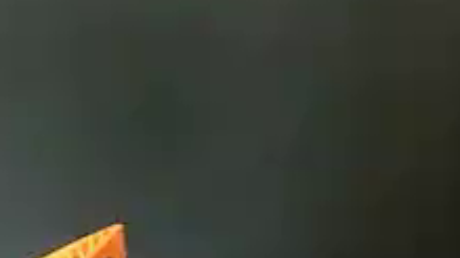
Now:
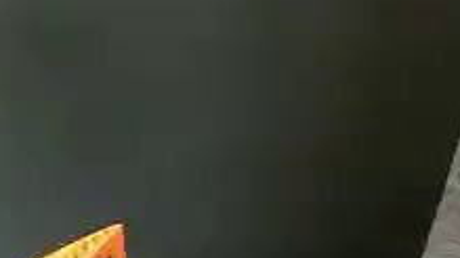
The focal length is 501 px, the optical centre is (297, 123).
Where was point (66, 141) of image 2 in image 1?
[149, 180]
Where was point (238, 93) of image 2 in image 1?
[336, 140]
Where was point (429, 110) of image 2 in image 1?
out of view
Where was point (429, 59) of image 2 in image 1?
out of view
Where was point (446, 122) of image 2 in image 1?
out of view
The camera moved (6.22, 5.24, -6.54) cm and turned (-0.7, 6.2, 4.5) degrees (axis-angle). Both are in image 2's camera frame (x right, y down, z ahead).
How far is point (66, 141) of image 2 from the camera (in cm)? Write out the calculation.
In image 1: (149, 180)
Lens distortion: small
Corrected for the turn = (149, 180) rotated by (0.7, -6.2, -4.5) degrees = (93, 190)
Parallax in y = 190 - 141 = 49 px
Pixels from centre = 190 - 123 = 67 px
Depth = (focal length * move down - pixels from centre * move ahead) / parallax = (501 * 5.24 - 67 * (-6.54)) / 49 = (2625.24 - (-438.18)) / 49 = 3063.42 / 49 = 62.5 cm
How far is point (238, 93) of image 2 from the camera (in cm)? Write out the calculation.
In image 1: (336, 140)
Lens distortion: small
Corrected for the turn = (336, 140) rotated by (0.7, -6.2, -4.5) degrees = (283, 133)
Parallax in x = 283 - 238 = 45 px
Pixels from centre = 283 - 297 = -14 px
Depth = (focal length * move right - pixels from centre * move ahead) / parallax = (501 * 6.22 - (-14) * (-6.54)) / 45 = (3116.22 - 91.56) / 45 = 3024.66 / 45 = 67.2 cm
